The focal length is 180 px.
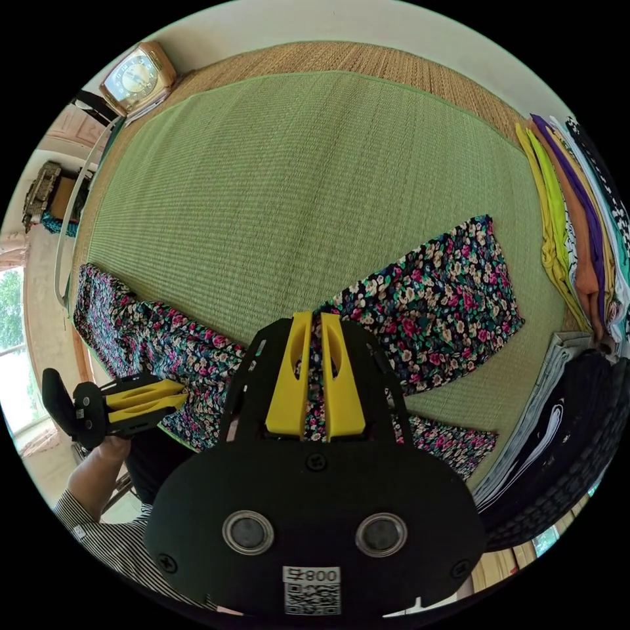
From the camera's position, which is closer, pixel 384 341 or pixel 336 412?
pixel 336 412

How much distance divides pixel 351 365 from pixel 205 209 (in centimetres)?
23.4

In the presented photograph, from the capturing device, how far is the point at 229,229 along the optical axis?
0.578 ft

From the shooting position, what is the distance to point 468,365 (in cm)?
15.3

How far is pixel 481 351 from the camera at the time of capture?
0.149m

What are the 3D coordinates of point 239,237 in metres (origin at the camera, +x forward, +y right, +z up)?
(0.177, -0.084, 0.091)

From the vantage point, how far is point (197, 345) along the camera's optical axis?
17.4cm

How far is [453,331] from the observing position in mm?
152

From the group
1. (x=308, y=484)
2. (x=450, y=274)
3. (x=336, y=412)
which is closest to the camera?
(x=308, y=484)

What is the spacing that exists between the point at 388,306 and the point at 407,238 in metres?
0.071

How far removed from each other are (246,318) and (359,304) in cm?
11.6

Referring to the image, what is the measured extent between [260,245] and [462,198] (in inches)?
9.08

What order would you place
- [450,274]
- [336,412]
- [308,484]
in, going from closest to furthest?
[308,484]
[336,412]
[450,274]

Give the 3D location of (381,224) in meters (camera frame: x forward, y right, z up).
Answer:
(0.159, 0.062, 0.095)

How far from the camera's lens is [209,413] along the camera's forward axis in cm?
19.3

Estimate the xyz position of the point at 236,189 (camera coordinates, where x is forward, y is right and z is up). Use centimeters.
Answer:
(16.9, -9.3, 15.2)

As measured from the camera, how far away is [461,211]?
14.4 cm

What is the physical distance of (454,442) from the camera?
16.9 centimetres

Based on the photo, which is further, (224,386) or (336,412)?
(224,386)

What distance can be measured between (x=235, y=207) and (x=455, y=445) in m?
0.395

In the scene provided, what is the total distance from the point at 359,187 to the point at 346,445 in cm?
20.8

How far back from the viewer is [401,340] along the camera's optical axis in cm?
16.1

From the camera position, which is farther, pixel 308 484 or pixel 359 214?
pixel 359 214
